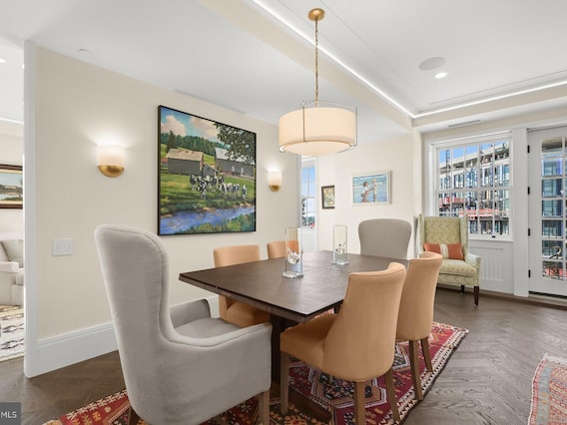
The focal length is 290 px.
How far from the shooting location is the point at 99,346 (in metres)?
2.40

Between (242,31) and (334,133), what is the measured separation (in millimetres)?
975

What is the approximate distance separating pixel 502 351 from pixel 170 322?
2804 millimetres

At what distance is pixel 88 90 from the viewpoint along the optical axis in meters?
2.33

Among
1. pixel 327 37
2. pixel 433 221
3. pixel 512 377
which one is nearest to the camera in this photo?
pixel 512 377

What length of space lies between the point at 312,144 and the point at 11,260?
171 inches

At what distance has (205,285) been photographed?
5.61ft

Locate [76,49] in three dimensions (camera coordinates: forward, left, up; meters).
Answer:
(2.15, 1.58, 1.24)

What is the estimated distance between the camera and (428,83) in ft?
11.5

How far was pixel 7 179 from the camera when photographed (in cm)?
431

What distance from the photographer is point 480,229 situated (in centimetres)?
453

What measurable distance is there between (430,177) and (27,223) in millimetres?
5139

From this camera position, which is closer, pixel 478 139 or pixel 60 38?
pixel 60 38

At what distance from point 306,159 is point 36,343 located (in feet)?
17.4

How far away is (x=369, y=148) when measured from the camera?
4965 mm

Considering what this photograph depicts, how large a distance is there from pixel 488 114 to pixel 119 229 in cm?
463

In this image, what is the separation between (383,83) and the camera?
11.4 feet

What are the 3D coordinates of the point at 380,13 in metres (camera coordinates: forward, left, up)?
(2.28, -0.75, 1.54)

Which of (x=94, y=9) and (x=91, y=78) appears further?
(x=91, y=78)

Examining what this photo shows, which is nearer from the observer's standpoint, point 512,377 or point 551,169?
point 512,377

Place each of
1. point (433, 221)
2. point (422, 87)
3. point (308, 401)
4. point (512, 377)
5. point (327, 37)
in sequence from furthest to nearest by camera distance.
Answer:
point (433, 221)
point (422, 87)
point (327, 37)
point (512, 377)
point (308, 401)

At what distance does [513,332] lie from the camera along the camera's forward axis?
2942 millimetres

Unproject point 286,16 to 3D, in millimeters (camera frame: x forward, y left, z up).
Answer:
(2253, -23, 1517)
